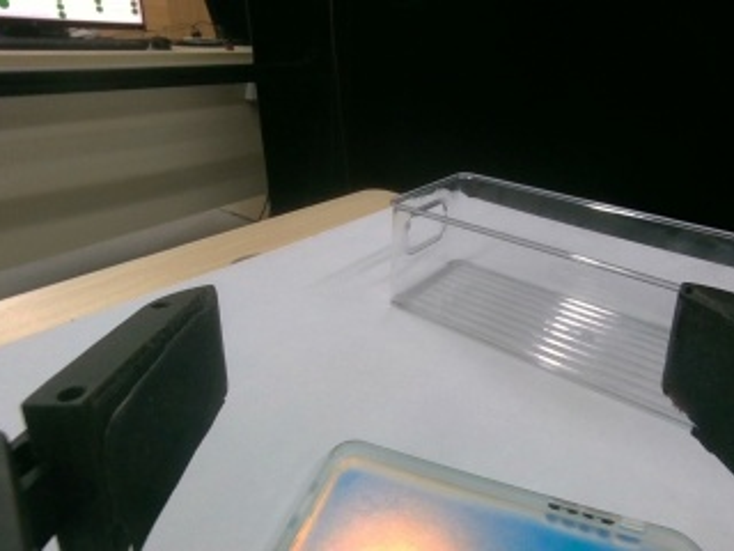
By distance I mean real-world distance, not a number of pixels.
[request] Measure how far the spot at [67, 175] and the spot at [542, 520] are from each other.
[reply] 148.6 cm
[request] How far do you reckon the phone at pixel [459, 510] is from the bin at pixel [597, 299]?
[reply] 13.0 cm
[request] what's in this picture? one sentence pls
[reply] Two black gripper fingers reach over a white-covered table with a clear plastic bin and a flat, rounded-corner item with a blue and orange surface, with a dark backdrop and part of a monitor behind.
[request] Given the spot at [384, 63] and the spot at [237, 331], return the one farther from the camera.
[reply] the spot at [384, 63]
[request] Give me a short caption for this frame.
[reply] Gripper over a white tabletop
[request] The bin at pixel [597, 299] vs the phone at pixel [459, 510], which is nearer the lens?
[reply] the phone
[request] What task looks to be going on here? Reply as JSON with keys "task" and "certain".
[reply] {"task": "possibly picking up the flat blue and orange item and placing it in the clear bin", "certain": false}
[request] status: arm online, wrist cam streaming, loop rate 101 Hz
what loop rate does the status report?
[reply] 101 Hz
